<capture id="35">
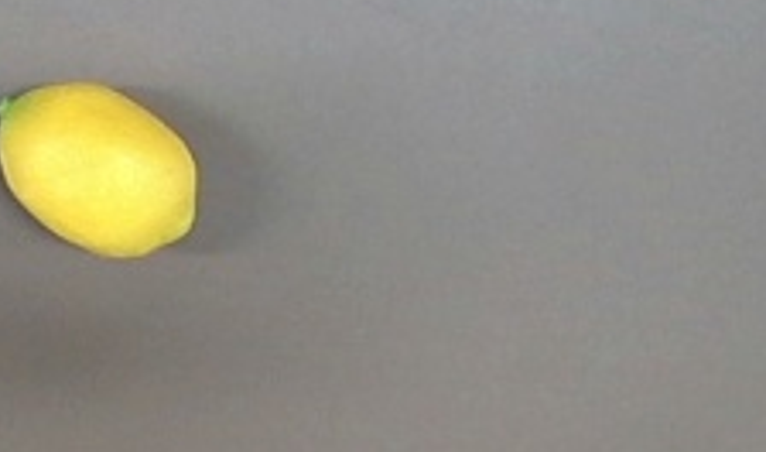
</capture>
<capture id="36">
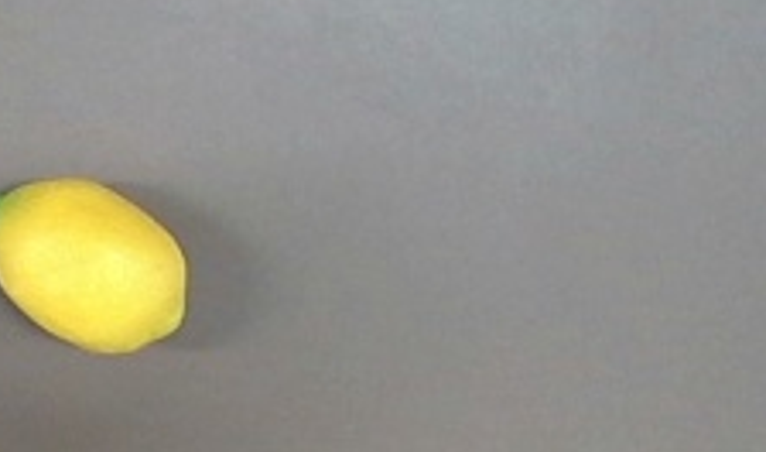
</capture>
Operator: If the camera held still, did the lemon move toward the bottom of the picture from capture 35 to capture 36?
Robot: Yes
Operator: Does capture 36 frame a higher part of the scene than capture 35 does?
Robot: Yes
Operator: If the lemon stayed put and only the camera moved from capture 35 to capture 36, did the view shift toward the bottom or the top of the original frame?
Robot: The top
